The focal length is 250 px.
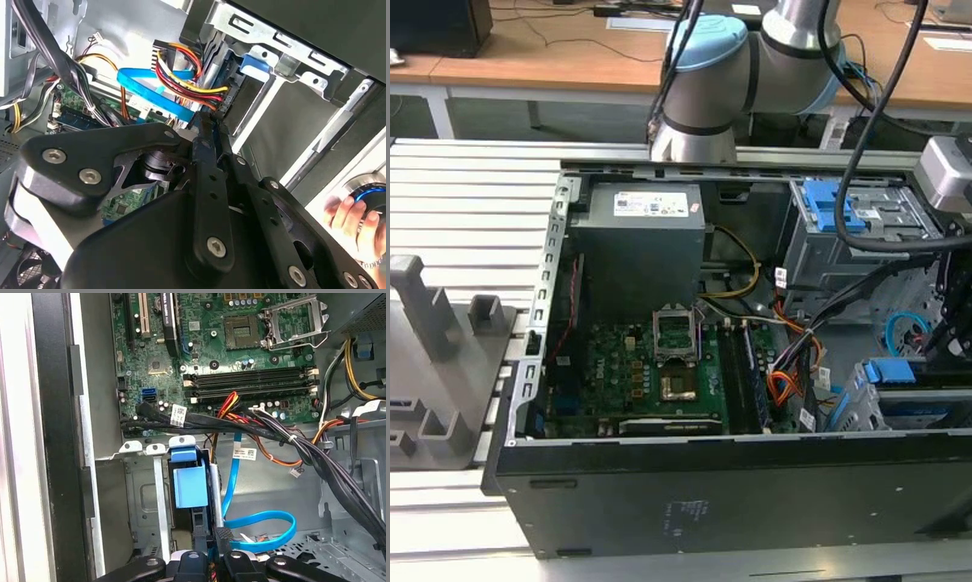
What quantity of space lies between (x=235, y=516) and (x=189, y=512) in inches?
6.69

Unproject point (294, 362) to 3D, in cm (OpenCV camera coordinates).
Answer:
(12.6, -9.4, 31.2)

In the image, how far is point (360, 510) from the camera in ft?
0.636

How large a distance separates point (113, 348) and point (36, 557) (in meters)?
0.286

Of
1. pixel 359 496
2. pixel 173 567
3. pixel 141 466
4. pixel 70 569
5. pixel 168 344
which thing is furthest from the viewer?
pixel 141 466

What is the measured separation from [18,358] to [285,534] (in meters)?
0.372

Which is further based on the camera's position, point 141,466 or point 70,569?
point 141,466

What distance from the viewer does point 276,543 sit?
16.3 cm

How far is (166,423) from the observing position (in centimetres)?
24.4

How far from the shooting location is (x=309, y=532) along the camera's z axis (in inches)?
12.49

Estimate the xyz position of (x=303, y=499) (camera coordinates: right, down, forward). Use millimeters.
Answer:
(143, 81, 321)

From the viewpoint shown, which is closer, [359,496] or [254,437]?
[359,496]

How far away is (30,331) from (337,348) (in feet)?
1.305

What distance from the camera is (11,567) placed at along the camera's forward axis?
0.318 meters

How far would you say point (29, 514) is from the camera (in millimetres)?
320

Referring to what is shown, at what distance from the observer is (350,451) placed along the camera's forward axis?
236 millimetres

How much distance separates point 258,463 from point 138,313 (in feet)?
0.783

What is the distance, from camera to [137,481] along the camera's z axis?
0.318 meters

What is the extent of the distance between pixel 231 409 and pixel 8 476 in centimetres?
29.8

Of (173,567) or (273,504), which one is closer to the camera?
(173,567)

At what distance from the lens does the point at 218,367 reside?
31.1 centimetres

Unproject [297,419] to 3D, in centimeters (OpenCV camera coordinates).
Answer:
(12.9, -2.3, 30.9)

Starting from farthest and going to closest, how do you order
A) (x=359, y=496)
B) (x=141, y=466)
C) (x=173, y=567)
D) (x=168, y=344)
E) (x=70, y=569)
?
(x=141, y=466) > (x=168, y=344) > (x=359, y=496) > (x=70, y=569) > (x=173, y=567)
